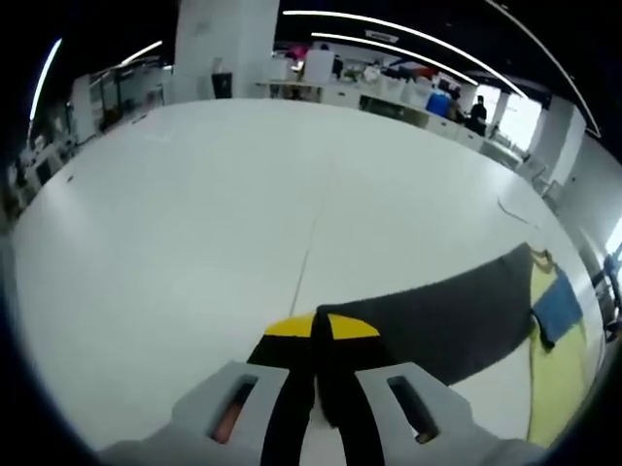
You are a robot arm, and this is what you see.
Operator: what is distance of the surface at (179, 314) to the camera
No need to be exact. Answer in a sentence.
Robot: That's 134 mm.
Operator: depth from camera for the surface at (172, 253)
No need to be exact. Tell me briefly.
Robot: Somewhere near 175 mm.
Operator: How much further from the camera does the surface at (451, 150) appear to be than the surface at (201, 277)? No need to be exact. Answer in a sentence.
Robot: That's about 467 mm.
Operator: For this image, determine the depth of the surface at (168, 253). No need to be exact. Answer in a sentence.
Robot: Its depth is about 174 mm.
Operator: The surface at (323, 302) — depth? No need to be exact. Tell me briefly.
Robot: 167 mm.
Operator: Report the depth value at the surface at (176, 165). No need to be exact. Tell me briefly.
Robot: Estimated at 305 mm.
